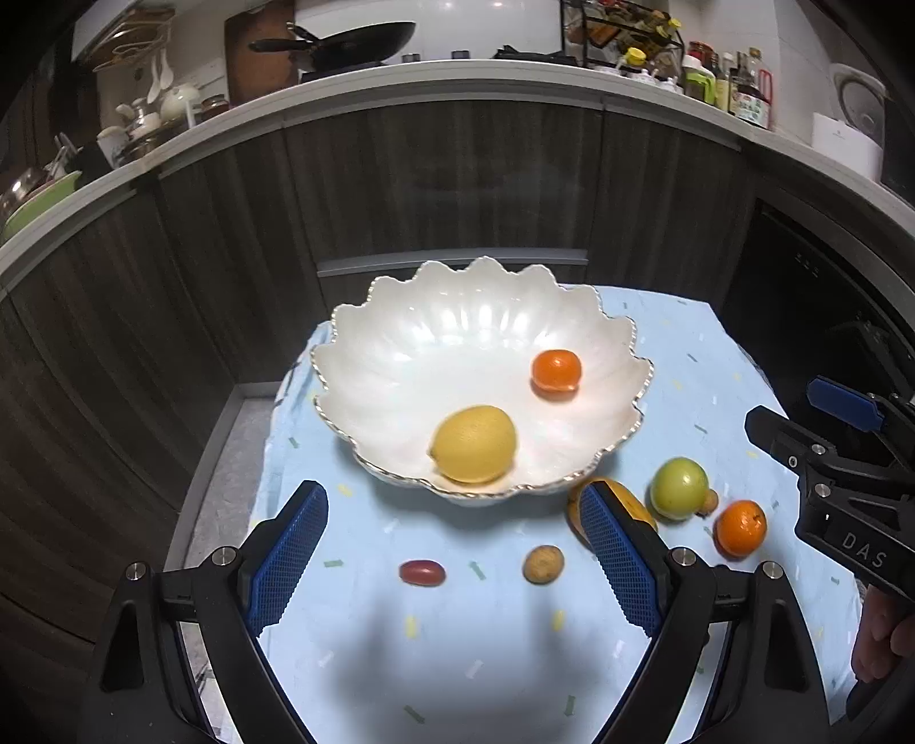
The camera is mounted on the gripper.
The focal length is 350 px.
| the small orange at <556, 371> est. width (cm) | 5 |
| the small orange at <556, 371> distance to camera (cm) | 30 |
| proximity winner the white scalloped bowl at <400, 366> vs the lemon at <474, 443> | lemon |
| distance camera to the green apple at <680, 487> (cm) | 21 |
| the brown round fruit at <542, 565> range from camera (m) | 0.20 |
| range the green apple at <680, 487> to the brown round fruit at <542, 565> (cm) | 11 |
